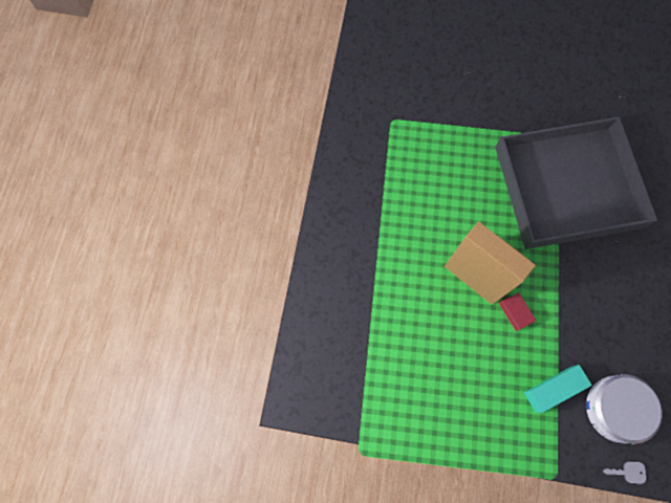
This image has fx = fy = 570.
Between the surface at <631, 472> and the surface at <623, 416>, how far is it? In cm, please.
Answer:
7.7 cm.
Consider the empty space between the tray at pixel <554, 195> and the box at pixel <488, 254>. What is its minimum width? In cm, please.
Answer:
7.0 cm.
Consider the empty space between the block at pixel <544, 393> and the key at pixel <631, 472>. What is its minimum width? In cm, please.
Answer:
10.0 cm.
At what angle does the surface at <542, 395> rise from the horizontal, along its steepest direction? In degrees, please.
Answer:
0 deg.
